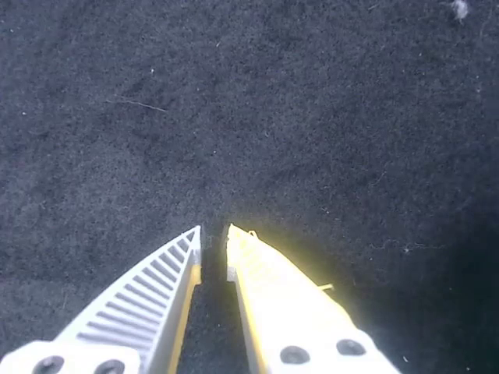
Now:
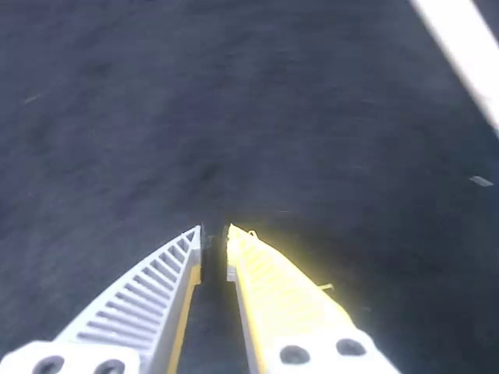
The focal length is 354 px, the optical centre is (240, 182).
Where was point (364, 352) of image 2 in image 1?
on the gripper
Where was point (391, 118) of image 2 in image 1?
out of view
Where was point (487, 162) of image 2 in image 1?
out of view
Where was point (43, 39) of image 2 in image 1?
out of view
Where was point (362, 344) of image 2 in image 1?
on the gripper
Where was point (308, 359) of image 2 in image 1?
on the gripper
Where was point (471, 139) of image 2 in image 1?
out of view
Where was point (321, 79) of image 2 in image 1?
out of view
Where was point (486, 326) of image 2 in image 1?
out of view
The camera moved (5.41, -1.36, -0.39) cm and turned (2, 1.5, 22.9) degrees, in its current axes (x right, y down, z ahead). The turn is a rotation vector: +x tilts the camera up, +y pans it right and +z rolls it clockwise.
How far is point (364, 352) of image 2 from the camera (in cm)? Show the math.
Same point in image 1: it moves with the camera, so can't triangulate
Estimated depth ≈ 7.2 cm
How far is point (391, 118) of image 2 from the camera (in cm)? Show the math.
Same point in image 1: out of view, so can't triangulate
Estimated depth ≈ 13.7 cm
